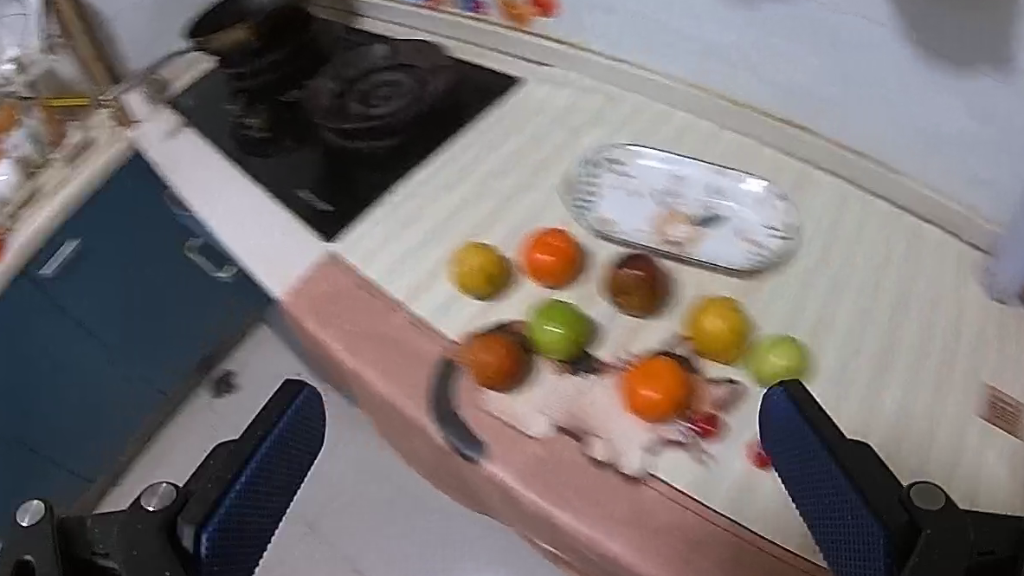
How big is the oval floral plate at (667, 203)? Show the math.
Real span ≈ 28.9 cm
Edges: (567, 176), (797, 239)
Span in the image = sqrt((797 - 567)^2 + (239 - 176)^2) = 238 px
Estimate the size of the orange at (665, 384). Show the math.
Real span ≈ 6.5 cm
Edges: (625, 405), (689, 372)
Span in the image = sqrt((689 - 625)^2 + (405 - 372)^2) = 72 px
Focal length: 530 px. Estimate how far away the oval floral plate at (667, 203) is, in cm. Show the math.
Depth = focal length * real span / span in the image = 530 * 28.9 / 238 = 64.4 cm
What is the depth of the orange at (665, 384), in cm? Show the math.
Depth = focal length * real span / span in the image = 530 * 6.5 / 72 = 47.8 cm
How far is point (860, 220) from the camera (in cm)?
60.7
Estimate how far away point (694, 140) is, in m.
0.722
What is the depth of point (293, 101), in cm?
86.9
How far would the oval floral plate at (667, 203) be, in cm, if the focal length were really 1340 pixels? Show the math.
Depth = focal length * real span / span in the image = 1340 * 28.9 / 238 = 162.7 cm
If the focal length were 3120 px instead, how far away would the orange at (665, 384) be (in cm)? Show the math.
Depth = focal length * real span / span in the image = 3120 * 6.5 / 72 = 281.7 cm
